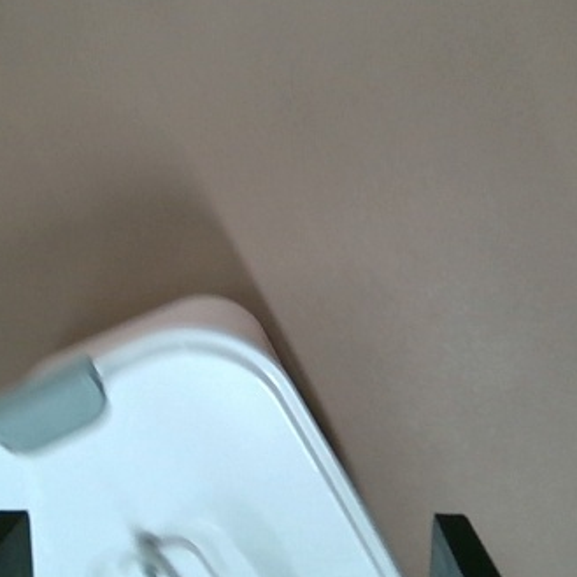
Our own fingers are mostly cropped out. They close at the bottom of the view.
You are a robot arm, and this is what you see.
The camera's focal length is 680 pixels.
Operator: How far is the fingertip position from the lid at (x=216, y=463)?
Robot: That's about 8.3 in.
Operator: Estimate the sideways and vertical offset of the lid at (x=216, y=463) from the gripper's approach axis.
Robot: Shift 0.8 in left and 1.9 in down.
